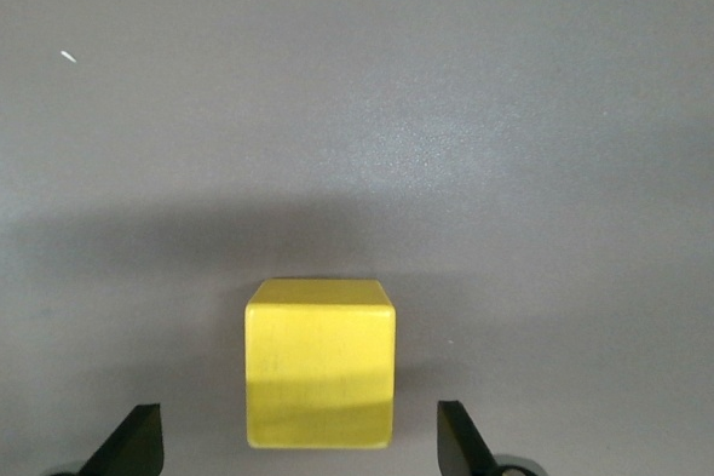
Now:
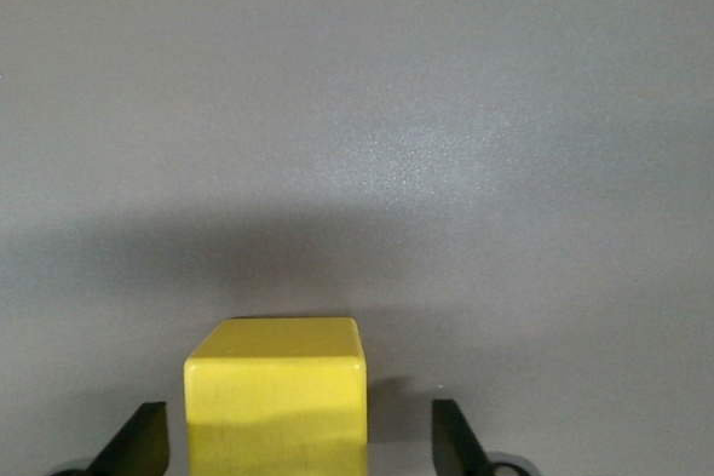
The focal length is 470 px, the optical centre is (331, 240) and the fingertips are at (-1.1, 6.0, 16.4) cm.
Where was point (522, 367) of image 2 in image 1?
[523, 339]
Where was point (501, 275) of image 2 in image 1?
[507, 247]
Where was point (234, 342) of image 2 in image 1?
[283, 293]
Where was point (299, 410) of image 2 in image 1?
[340, 348]
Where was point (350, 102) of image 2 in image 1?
[381, 92]
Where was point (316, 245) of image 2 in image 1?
[347, 217]
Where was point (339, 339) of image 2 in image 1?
[370, 293]
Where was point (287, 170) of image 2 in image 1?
[324, 150]
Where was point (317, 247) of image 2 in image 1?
[348, 219]
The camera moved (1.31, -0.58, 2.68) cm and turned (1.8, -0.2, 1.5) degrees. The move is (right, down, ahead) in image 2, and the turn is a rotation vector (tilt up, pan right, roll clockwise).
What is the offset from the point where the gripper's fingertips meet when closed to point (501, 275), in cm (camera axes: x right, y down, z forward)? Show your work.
Same point in image 1: (507, 247)
Lens distortion: small
With the camera's turn undone = (507, 247) rotated by (-1.8, 0.2, -1.5) degrees = (509, 257)
Shift in y = 257 − 275 = -18 px
Pixels from centre = 257 − 240 = 17 px
Depth = (focal length × move down − pixels from centre × move ahead) / shift = (470 × (-0.58) − 17 × 2.68) / (-18) = (-272.6 − 45.56) / (-18) = -318.16 / (-18) = 17.7 cm
Right of the camera = (x − centre x) × depth / focal length = (501 − 331) × 17.7 / 470 = 6.4 cm
Down from the camera = (y − centre y) × depth / focal length = (275 − 240) × 17.7 / 470 = 1.3 cm
Offset = (right, down, depth) − fingertips = (6.4, 1.3, 17.7) − (-1.1, 6.0, 16.4) = (7.5, -4.7, 1.3) cm
Would the fingertips close on that exact spot? no
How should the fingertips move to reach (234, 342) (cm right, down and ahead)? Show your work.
Same point in image 1: (283, 293)
Lens distortion: small
With the camera's turn undone = (283, 293) rotated by (-1.8, 0.2, -1.5) degrees = (286, 309)
Shift in x = 286 − 234 = 52 px
Pixels from centre = 286 − 331 = -45 px
Depth = (focal length × move right − pixels from centre × move ahead) / shift = (470 × 1.31 − (-45) × 2.68) / 52 = (615.7 − (-120.6)) / 52 = 736.3 / 52 = 14.2 cm
Right of the camera = (x − centre x) × depth / focal length = (234 − 331) × 14.2 / 470 = -2.9 cm
Down from the camera = (y − centre y) × depth / focal length = (342 − 240) × 14.2 / 470 = 3.1 cm
Offset = (right, down, depth) − fingertips = (-2.9, 3.1, 14.2) − (-1.1, 6.0, 16.4) = (-1.8, -2.9, -2.2) cm
Would the fingertips close on that exact spot? no
